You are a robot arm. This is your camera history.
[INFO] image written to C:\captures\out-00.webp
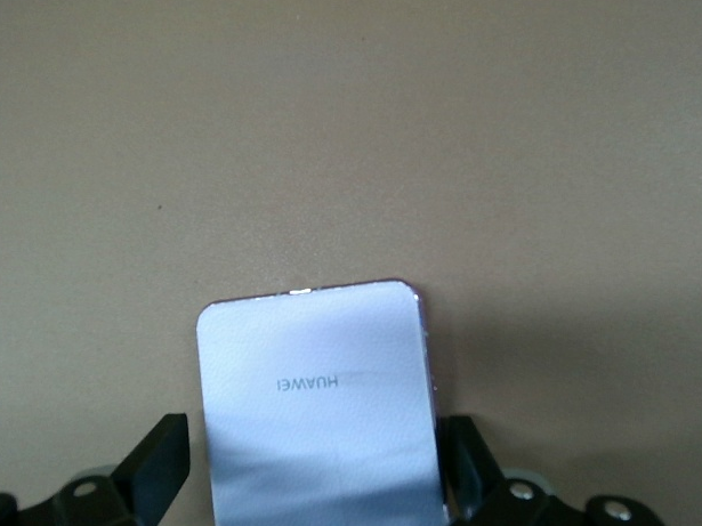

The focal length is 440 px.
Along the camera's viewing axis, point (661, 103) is 5.9 inches out.
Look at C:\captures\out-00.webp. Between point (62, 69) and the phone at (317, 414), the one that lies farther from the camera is point (62, 69).
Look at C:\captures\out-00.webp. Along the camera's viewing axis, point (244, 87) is 6.8 inches out.
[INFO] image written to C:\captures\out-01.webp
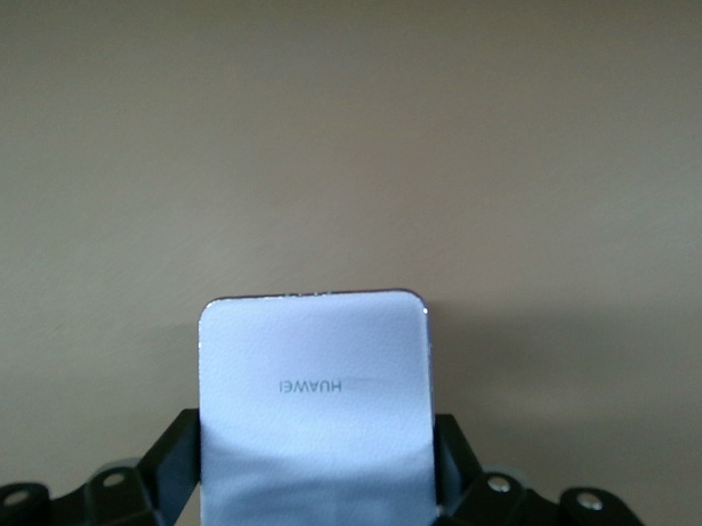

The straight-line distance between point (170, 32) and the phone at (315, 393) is 7.7 inches.
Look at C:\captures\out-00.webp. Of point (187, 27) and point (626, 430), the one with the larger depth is point (187, 27).
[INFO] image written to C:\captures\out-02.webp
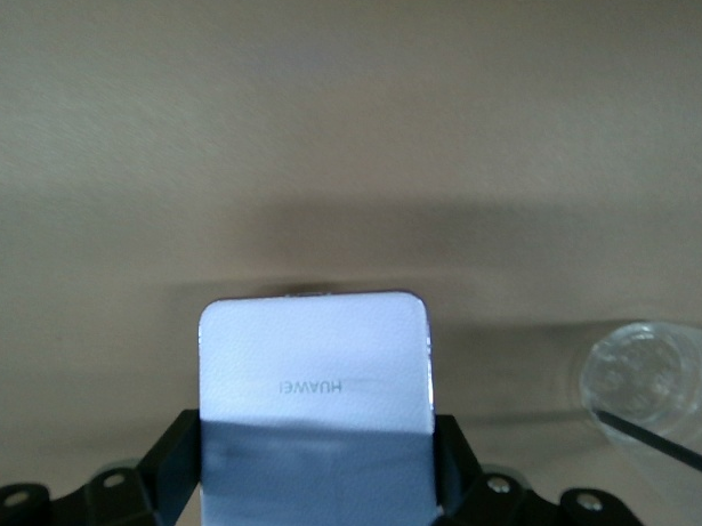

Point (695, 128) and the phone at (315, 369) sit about 8.0 inches from each other.
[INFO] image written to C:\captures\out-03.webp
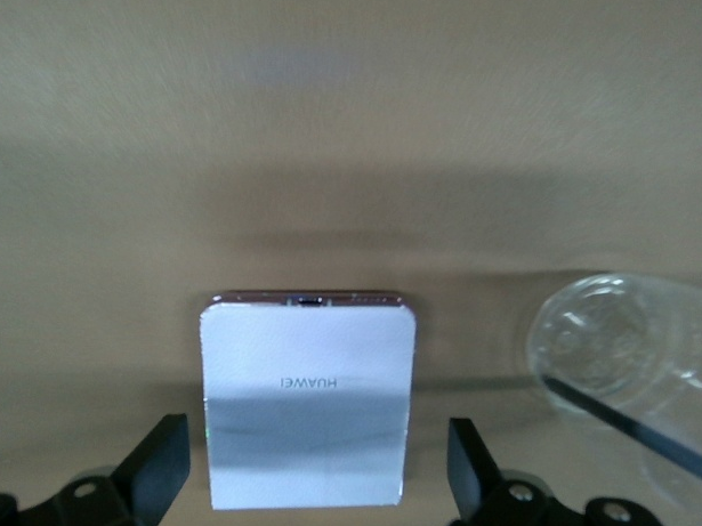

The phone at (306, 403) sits 6.4 inches from the camera.
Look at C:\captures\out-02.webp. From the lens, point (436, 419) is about 5.5 inches away.
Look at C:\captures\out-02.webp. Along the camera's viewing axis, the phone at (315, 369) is 5.5 inches out.
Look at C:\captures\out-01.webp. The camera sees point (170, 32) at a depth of 8.7 inches.
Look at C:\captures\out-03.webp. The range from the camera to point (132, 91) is 5.7 inches.
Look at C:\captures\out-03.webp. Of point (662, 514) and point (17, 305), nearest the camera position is point (17, 305).
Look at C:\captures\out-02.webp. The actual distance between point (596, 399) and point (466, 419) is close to 2.7 inches.
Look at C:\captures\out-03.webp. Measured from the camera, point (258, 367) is 6.2 inches away.
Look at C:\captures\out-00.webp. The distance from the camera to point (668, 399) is 5.4 inches.
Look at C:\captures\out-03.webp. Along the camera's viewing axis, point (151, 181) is 6.0 inches out.
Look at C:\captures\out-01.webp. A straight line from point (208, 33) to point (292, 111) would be 2.4 inches long.
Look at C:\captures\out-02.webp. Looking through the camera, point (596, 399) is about 8.6 inches away.
